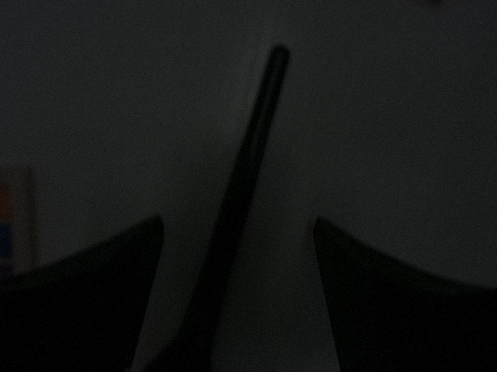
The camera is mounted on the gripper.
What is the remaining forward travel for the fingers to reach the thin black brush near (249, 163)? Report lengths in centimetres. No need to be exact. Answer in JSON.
{"result_cm": 2}
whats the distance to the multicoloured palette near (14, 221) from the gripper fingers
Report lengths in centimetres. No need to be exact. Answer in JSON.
{"result_cm": 11}
